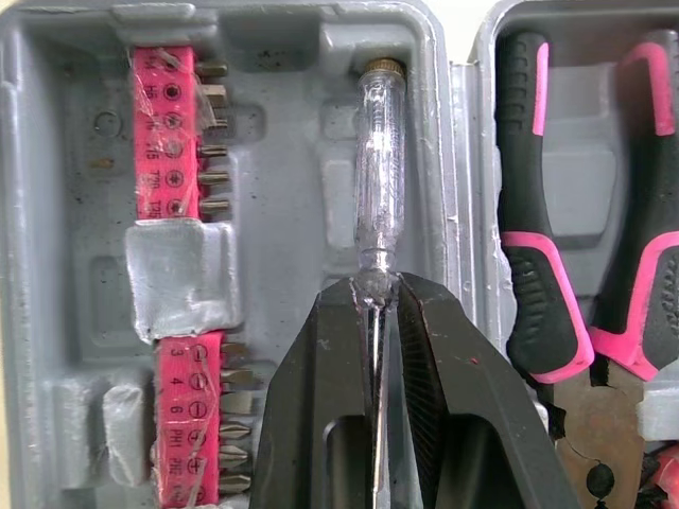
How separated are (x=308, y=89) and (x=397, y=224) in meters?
0.048

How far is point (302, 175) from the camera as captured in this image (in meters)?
0.119

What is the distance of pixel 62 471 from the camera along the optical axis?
0.111m

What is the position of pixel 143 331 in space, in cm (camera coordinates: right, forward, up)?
(-5.4, 10.9, -2.1)

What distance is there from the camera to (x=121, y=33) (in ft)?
0.341

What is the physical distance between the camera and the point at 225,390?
11.7cm

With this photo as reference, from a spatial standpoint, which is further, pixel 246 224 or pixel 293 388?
pixel 246 224

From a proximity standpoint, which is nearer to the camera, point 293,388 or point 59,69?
point 293,388

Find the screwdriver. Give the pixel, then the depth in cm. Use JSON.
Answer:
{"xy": [379, 171], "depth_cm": 10.3}

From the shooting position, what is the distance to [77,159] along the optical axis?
0.397ft

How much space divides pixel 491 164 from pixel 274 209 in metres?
0.061

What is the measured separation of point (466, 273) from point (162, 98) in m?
0.092

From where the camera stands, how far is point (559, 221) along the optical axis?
12.3cm

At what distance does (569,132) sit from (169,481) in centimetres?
15.1

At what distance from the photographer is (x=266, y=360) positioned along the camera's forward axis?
12.0cm

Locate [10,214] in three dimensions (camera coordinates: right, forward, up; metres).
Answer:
(-0.084, 0.102, 0.009)

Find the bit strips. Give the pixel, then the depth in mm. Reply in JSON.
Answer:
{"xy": [175, 118], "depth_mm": 108}

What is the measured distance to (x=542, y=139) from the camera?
0.382 ft
